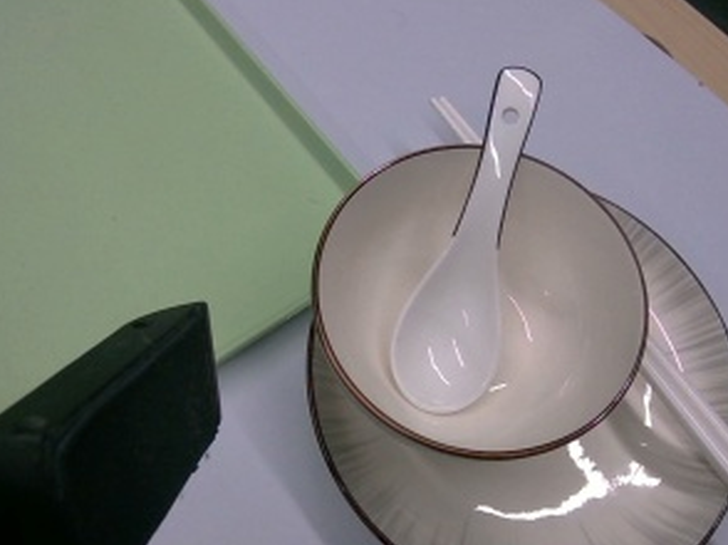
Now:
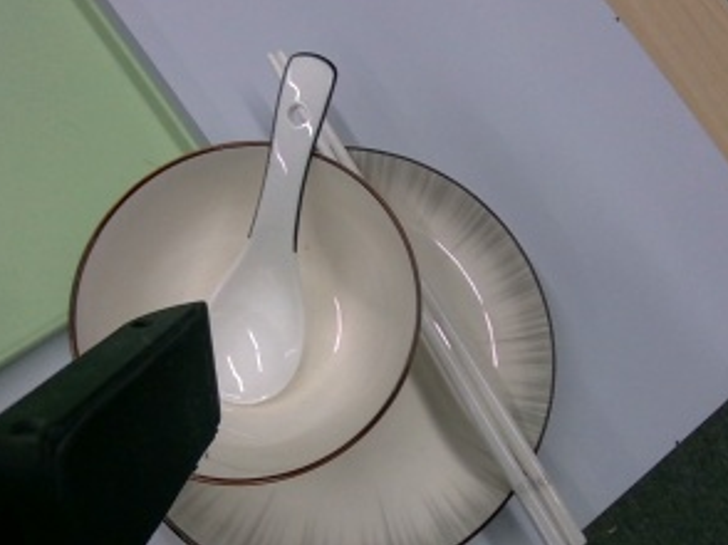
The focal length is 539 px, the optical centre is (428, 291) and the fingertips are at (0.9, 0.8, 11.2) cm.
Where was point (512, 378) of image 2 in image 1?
[697, 385]
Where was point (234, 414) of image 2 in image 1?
[432, 422]
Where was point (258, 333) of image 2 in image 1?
[459, 335]
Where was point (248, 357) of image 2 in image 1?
[446, 361]
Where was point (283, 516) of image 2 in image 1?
[484, 543]
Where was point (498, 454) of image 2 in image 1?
[713, 453]
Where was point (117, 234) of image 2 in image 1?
[338, 234]
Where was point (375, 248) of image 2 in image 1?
[581, 247]
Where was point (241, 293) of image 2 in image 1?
[442, 293]
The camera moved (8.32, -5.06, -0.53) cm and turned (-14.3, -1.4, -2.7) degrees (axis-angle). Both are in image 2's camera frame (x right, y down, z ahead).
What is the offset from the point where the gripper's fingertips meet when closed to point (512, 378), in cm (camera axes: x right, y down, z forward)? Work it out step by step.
Same point in image 1: (697, 385)
Lens distortion: small
Without the rotation = (697, 385) rotated by (14.3, 1.4, 2.7) degrees = (708, 263)
Parallax in x = 708 - 512 = 196 px
Pixels from centre = 708 - 428 = 280 px
Depth = (focal length * move right - pixels from centre * move ahead) / parallax = (539 * 8.32 - 280 * (-0.53)) / 196 = (4484.48 - (-148.4)) / 196 = 4632.88 / 196 = 23.6 cm
Right of the camera = (x - centre x) * depth / focal length = (512 - 428) * 23.6 / 539 = 3.7 cm
Down from the camera = (y - centre y) * depth / focal length = (378 - 291) * 23.6 / 539 = 3.8 cm
Offset = (right, down, depth) - fingertips = (3.7, 3.8, 23.6) - (0.9, 0.8, 11.2) = (2.8, 3.0, 12.4) cm
Between the fingers? no
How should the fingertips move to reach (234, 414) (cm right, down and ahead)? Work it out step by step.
Same point in image 1: (432, 422)
Lens distortion: small
Without the rotation = (432, 422) rotated by (14.3, 1.4, 2.7) degrees = (442, 285)
Parallax in x = 442 - 234 = 208 px
Pixels from centre = 442 - 428 = 14 px
Depth = (focal length * move right - pixels from centre * move ahead) / parallax = (539 * 8.32 - 14 * (-0.53)) / 208 = (4484.48 - (-7.42)) / 208 = 4491.9 / 208 = 21.6 cm
Right of the camera = (x - centre x) * depth / focal length = (234 - 428) * 21.6 / 539 = -7.8 cm
Down from the camera = (y - centre y) * depth / focal length = (414 - 291) * 21.6 / 539 = 4.9 cm
Offset = (right, down, depth) - fingertips = (-7.8, 4.9, 21.6) - (0.9, 0.8, 11.2) = (-8.7, 4.1, 10.4) cm
Between the fingers? no
